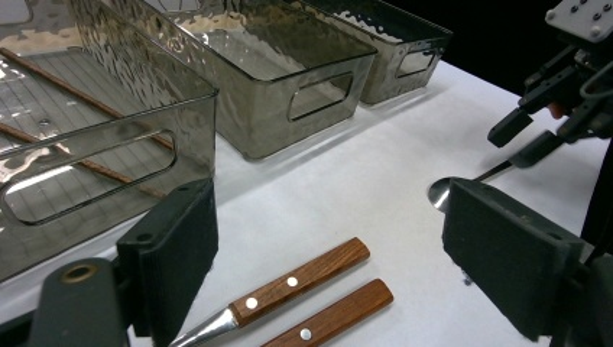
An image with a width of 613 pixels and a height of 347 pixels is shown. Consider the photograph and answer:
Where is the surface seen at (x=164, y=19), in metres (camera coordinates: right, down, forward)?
(-0.122, -0.133, 0.270)

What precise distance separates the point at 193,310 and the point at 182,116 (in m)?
0.109

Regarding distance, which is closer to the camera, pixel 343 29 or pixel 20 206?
pixel 20 206

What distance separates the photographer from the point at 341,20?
0.352 metres

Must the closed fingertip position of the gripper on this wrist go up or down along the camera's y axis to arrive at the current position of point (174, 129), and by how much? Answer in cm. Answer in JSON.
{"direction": "up", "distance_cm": 3.2}

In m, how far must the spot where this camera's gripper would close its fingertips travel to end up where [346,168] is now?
0.174

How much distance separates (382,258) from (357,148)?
125 millimetres

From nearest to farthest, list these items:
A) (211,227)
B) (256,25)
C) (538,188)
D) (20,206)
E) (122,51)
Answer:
(211,227) → (20,206) → (122,51) → (538,188) → (256,25)

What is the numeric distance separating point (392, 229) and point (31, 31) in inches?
15.57

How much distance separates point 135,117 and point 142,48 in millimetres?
114

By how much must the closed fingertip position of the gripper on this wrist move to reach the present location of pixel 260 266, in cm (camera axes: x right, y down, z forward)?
(-3.8, 5.3, 8.4)

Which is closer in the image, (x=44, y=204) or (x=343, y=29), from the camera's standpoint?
(x=44, y=204)

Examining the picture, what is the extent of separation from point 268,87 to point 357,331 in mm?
166

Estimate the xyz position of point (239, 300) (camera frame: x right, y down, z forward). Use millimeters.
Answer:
(-35, 68, 168)

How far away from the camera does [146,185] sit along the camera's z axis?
0.637 feet

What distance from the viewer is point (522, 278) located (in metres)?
0.070

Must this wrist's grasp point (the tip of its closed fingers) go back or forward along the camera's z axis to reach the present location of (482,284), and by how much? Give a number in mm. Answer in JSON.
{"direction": "back", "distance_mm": 30}

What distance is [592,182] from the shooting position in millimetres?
347

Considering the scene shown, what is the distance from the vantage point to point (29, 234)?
0.155 m

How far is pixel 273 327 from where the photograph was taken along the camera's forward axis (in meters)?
0.171

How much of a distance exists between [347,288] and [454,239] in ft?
0.391

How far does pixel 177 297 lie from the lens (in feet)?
0.231

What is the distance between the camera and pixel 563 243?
63mm

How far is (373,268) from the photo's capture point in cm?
21.2

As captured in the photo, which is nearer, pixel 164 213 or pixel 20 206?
pixel 164 213

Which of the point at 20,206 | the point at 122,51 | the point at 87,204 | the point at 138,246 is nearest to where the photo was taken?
the point at 138,246

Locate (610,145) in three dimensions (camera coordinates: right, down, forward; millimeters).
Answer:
(421, -38, 427)
